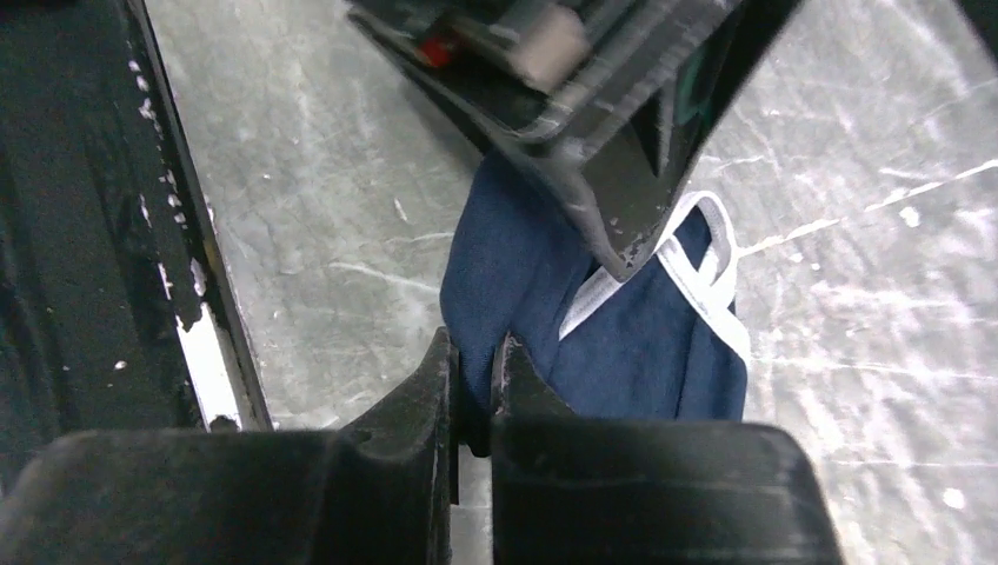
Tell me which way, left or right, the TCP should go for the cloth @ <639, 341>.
Right.

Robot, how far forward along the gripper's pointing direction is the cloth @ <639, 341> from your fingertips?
0.6 inches.

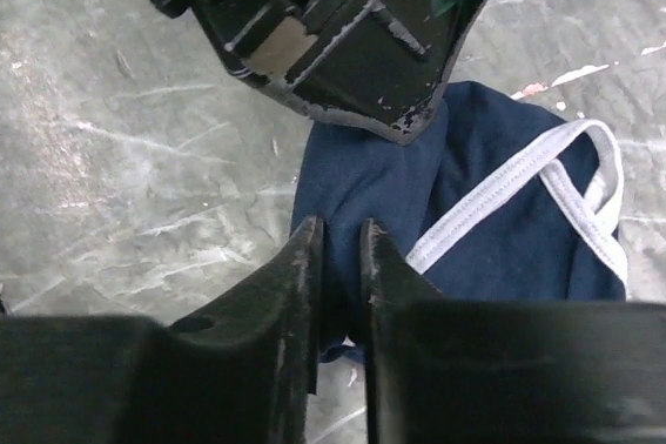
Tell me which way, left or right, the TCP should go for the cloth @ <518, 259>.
Right.

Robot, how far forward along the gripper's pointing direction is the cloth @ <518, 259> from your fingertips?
0.3 inches.

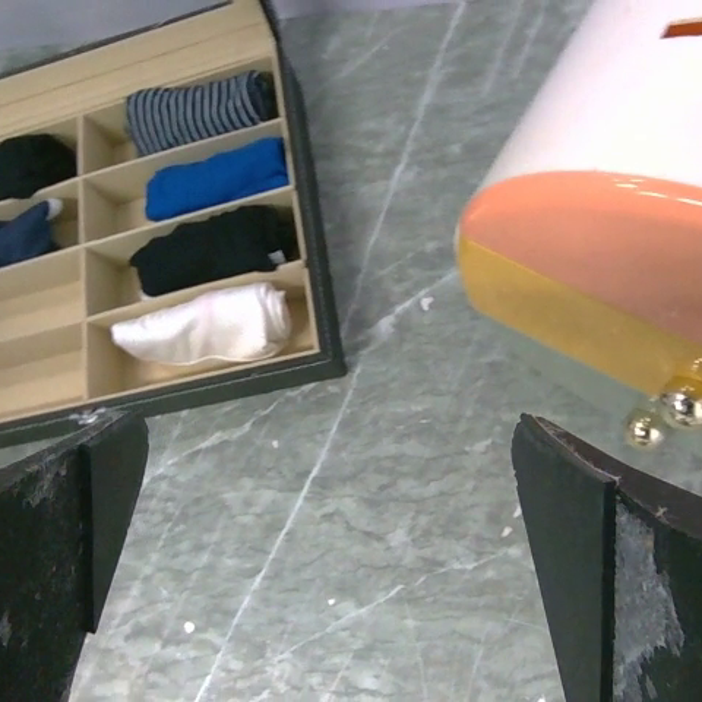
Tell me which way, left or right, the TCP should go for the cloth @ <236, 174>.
Left.

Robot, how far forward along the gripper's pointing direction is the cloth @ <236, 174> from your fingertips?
11.5 inches.

